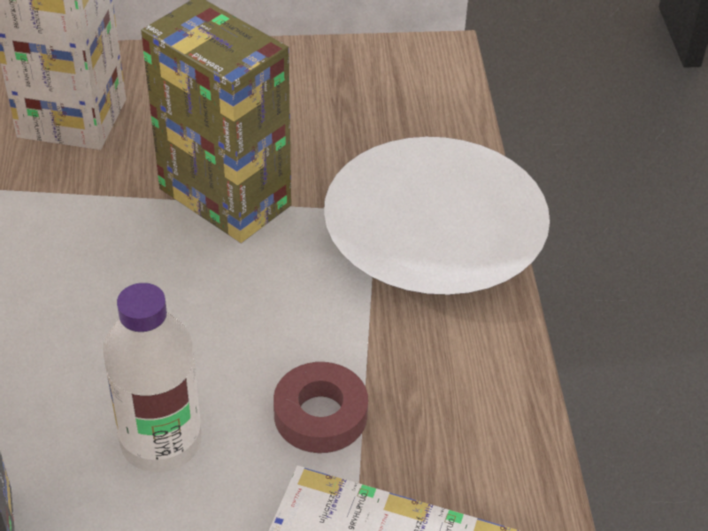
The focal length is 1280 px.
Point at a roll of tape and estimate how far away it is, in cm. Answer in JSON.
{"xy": [316, 427], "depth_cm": 88.8}
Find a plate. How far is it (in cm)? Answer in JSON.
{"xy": [436, 215], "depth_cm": 105.7}
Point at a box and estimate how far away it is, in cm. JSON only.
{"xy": [219, 116], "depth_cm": 95.0}
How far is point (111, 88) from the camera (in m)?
1.11
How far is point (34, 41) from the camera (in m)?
1.03
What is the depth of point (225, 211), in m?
1.02
